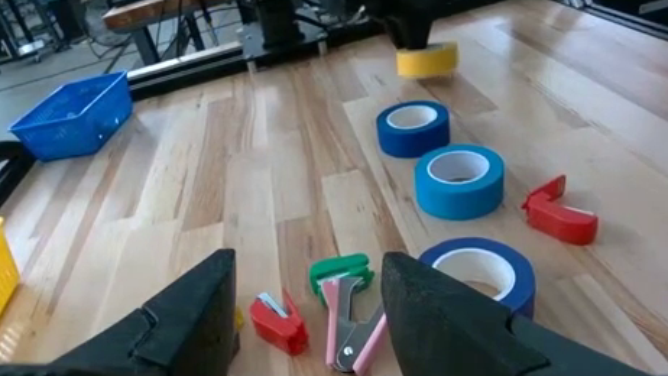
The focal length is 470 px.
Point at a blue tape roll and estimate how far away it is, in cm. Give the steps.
Location: (473, 259)
Edges: (443, 241), (534, 292)
Size in the image = √((534 − 443)² + (292 − 241)²) = 104 px
Actual size ≈ 5.6 cm
Depth = focal length × actual size / size in the image = 470 × 5.6 / 104 = 25.3 cm
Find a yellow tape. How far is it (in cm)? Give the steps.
Location: (428, 62)
Edges: (396, 65), (458, 56)
Size in the image = √((458 − 396)² + (65 − 56)²) = 63 px
Actual size ≈ 6.5 cm
Depth = focal length × actual size / size in the image = 470 × 6.5 / 63 = 48.5 cm
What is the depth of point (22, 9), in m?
4.775
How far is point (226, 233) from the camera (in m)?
0.385
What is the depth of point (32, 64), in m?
4.813
